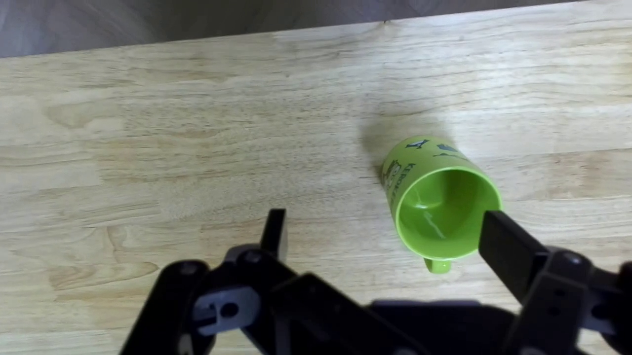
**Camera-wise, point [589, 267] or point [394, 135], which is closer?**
point [589, 267]

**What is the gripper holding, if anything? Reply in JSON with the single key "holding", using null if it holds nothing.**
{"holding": null}

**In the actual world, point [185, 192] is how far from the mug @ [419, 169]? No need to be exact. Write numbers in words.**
ten inches

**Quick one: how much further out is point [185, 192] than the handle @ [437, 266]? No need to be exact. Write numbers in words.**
three inches

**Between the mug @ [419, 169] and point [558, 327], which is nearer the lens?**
point [558, 327]

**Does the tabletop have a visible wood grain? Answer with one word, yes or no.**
Yes

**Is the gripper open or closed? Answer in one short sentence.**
The gripper is open.

